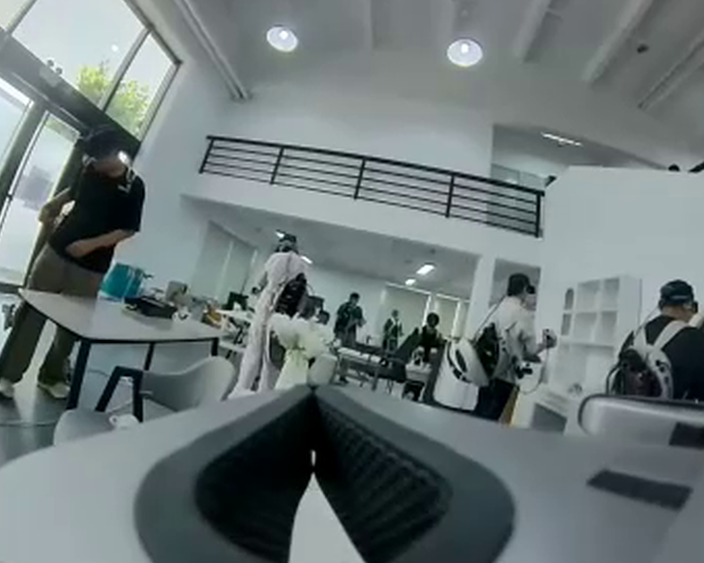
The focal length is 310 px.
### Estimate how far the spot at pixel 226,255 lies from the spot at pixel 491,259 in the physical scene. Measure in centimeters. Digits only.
561.5

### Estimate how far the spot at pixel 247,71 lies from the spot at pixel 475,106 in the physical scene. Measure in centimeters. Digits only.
448.4

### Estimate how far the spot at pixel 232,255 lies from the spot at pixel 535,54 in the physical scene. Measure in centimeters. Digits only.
768.2

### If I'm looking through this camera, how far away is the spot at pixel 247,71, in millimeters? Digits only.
5196

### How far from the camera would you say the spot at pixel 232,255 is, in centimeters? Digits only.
719.0

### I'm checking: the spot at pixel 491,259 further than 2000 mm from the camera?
Yes.

